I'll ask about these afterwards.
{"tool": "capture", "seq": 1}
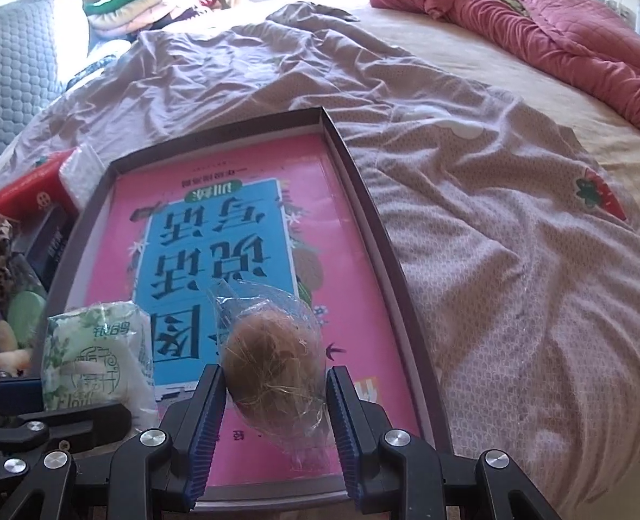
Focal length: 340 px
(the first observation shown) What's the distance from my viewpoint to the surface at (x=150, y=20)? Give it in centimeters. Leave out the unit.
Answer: 130.5
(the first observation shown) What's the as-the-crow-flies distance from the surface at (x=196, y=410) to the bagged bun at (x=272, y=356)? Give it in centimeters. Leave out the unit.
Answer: 3.0
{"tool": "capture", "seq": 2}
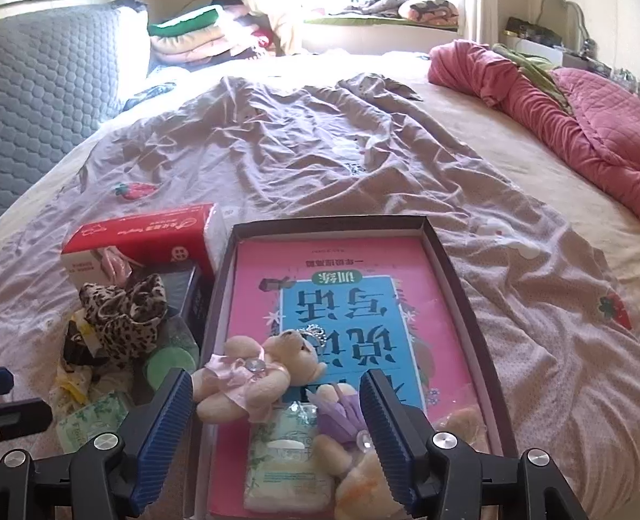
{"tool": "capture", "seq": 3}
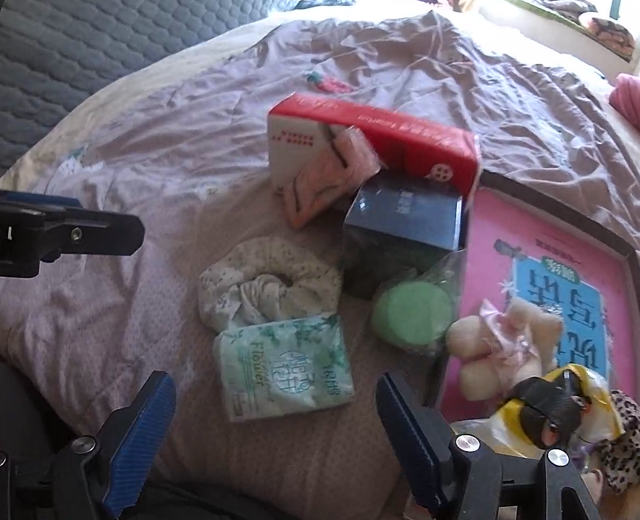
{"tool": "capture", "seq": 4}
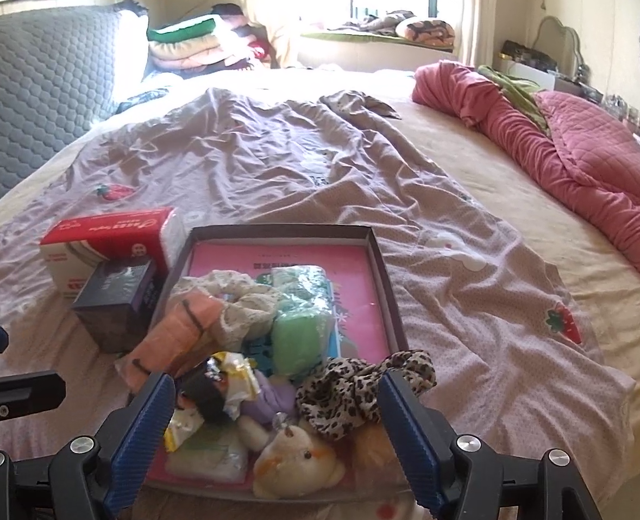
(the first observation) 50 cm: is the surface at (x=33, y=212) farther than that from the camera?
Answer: Nope.
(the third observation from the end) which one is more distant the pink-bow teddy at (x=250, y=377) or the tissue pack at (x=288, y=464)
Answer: pink-bow teddy
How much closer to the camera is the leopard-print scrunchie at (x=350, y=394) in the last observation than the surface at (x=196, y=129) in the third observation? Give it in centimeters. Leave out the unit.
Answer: 17.4
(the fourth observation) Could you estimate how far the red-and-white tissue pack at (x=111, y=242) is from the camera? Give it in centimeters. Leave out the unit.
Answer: 31.2
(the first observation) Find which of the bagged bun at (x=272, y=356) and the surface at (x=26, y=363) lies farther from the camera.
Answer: surface at (x=26, y=363)
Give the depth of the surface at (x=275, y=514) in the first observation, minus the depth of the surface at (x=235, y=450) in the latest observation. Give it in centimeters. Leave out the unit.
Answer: -7.4
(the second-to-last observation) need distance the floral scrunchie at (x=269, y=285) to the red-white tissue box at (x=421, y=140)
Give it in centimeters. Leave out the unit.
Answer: 15.8
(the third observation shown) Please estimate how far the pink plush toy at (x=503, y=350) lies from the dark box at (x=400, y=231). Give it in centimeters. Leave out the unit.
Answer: 9.5
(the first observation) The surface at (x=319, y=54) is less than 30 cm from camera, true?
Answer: Nope.
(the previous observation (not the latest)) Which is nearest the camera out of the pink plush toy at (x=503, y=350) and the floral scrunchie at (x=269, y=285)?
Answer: pink plush toy
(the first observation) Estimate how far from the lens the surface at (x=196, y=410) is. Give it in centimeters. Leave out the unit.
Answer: 8.5
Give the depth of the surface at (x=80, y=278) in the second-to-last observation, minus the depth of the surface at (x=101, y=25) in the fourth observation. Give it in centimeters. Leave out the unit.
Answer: -77.9
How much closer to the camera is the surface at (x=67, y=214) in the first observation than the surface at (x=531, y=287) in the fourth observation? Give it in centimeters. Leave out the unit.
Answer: 12.9
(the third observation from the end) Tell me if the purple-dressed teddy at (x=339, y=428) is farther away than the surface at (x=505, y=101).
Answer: Nope.
